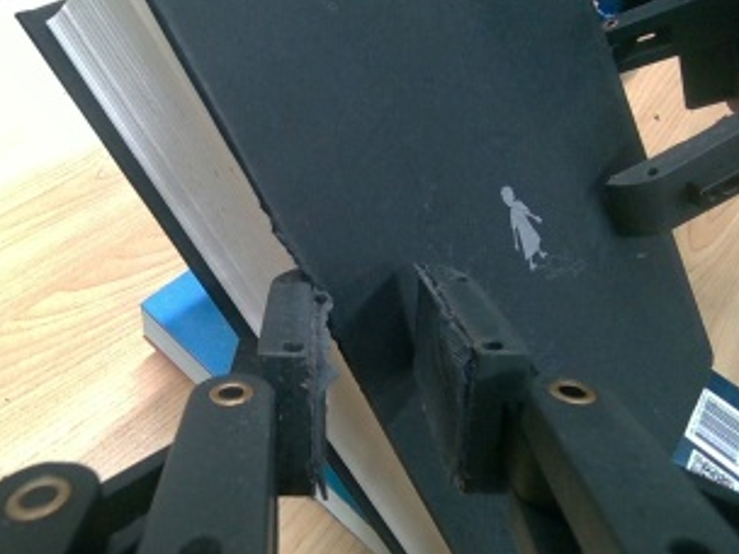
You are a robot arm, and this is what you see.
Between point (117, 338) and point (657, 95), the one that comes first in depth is point (117, 338).
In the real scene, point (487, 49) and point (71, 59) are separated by 101 mm, point to point.
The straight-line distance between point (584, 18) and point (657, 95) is 351 mm.
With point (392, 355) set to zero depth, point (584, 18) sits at 76 mm.
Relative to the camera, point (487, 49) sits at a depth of 142 mm.
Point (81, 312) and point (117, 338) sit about 23 mm from each other.
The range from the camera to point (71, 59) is 90 mm.
